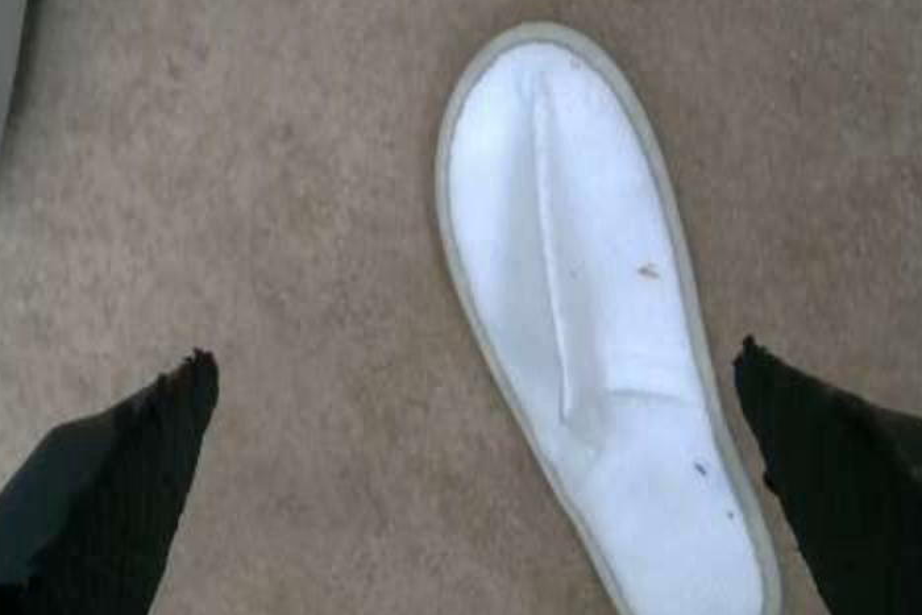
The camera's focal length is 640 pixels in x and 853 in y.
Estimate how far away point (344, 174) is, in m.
0.35
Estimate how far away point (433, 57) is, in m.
0.33
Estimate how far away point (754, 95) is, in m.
0.28
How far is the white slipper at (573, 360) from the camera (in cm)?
30.9
